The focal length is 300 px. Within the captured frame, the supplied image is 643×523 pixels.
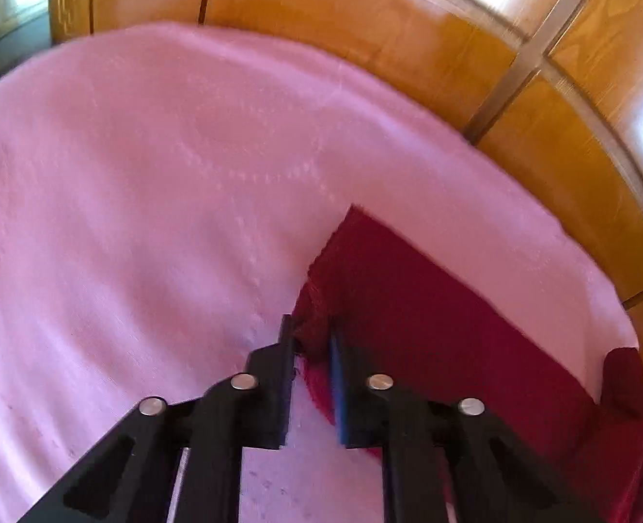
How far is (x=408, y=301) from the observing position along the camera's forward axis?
0.137 metres

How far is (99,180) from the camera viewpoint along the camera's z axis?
11.2 centimetres

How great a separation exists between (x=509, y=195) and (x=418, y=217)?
12.4 cm

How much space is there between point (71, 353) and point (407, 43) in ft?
1.091

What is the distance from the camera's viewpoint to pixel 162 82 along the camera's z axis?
0.512ft

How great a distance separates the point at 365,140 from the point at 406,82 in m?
0.132

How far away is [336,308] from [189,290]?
0.060 metres

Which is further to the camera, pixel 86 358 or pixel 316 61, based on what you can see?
pixel 316 61

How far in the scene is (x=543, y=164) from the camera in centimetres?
23.8

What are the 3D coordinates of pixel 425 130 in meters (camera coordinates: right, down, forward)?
(0.086, -0.106, 0.217)

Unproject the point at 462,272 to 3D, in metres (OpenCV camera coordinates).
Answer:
(0.082, 0.007, 0.158)

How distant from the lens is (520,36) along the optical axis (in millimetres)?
161

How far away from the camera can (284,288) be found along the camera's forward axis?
0.121 metres

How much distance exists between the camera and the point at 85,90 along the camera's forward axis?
0.134 meters

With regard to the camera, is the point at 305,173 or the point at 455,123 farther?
the point at 455,123

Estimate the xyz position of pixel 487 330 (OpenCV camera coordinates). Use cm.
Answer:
(9.3, 3.9, 14.5)

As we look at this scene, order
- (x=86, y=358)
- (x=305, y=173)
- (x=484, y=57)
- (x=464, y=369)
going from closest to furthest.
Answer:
(x=86, y=358) → (x=464, y=369) → (x=305, y=173) → (x=484, y=57)

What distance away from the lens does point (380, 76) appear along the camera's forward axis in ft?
0.843

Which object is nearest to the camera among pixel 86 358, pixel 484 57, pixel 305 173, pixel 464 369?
pixel 86 358

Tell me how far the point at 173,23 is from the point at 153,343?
12.09 inches

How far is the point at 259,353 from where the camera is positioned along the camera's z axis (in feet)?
0.304

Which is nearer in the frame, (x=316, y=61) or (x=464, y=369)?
(x=464, y=369)

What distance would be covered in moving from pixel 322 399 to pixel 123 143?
0.159 meters
